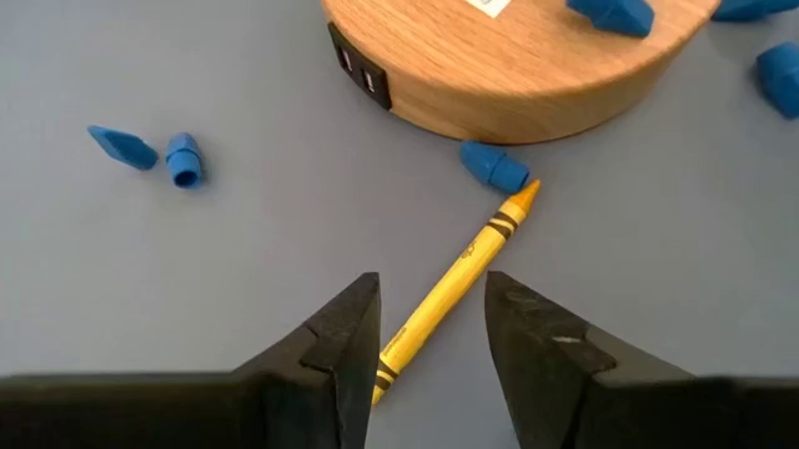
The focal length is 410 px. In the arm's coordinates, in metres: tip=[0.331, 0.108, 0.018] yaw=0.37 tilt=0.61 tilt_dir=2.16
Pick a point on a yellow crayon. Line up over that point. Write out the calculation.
Yellow crayon: pixel (467, 268)
Going straight down, the gripper lands at: (442, 297)
Offset right in the image ~ 0.009 m
Offset up in the image ~ 0.009 m
Image right, in the arm's axes = (cos(yaw), sin(yaw)) = (cos(0.37), sin(0.37)) = (0.932, 0.362)
Image up, in the arm's axes = (-sin(yaw), cos(yaw)) = (-0.362, 0.932)
Move = offset right * image right + offset up * image up = 0.009 * (0.932, 0.362) + 0.009 * (-0.362, 0.932) = (0.005, 0.012) m
Goal = tip + move = (0.331, 0.108) + (0.005, 0.012) = (0.336, 0.120) m
Length of the move = sqrt(0.005**2 + 0.012**2) = 0.013 m
Lined up to begin with (within 0.02 m)? 0.013 < 0.02, so yes
